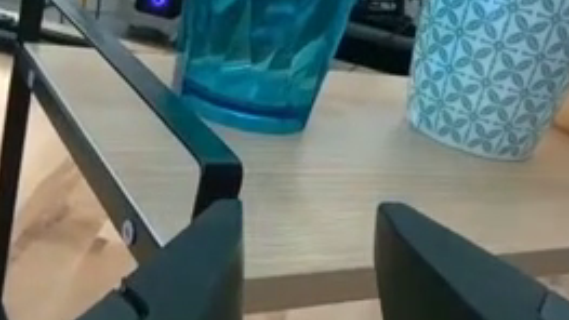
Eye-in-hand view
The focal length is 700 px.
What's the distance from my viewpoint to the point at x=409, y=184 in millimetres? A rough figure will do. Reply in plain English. It's 276 millimetres away.
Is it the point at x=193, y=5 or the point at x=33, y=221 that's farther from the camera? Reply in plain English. I think the point at x=33, y=221.
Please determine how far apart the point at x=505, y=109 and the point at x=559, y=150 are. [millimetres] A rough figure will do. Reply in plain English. About 76 millimetres.
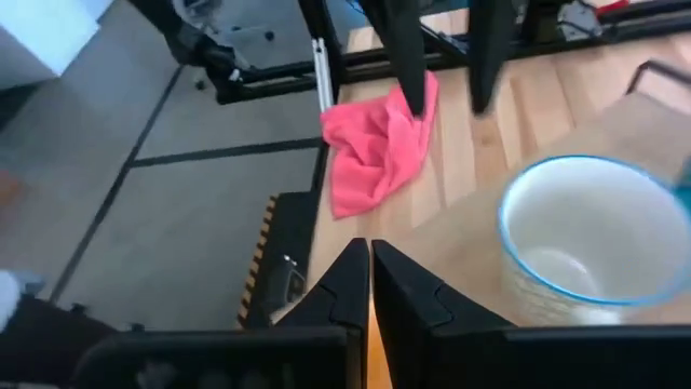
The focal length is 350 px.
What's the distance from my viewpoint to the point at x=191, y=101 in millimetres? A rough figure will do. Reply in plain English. It's 2407 millimetres away.
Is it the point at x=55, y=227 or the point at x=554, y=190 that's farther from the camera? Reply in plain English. I think the point at x=55, y=227.
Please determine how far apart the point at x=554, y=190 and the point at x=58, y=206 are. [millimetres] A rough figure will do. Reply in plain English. About 2719 millimetres.
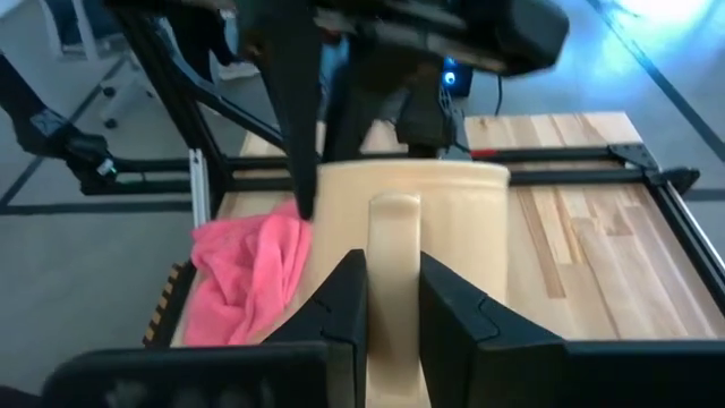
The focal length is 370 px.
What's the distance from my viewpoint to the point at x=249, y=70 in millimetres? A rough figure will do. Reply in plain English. It's 2521 millimetres away.
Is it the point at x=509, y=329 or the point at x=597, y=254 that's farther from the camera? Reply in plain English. I think the point at x=597, y=254.
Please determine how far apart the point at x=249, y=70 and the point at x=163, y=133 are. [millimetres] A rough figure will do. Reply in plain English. About 710 millimetres.
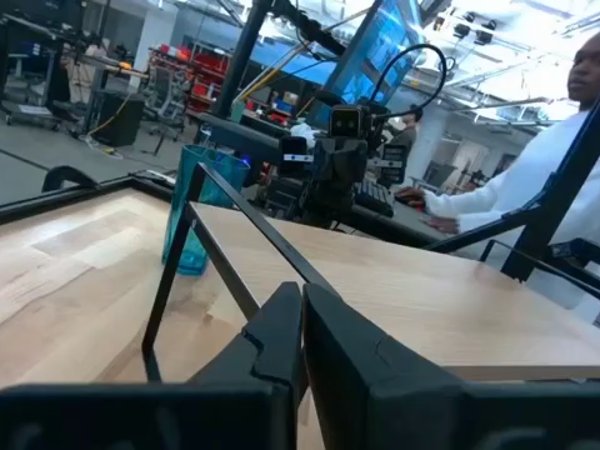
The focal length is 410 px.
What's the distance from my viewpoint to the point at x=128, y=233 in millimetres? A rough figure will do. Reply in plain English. It's 571 millimetres away.
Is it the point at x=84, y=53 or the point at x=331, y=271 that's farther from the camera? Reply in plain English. I think the point at x=84, y=53.
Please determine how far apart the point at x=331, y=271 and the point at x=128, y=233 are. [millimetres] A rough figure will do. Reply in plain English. About 379 millimetres.
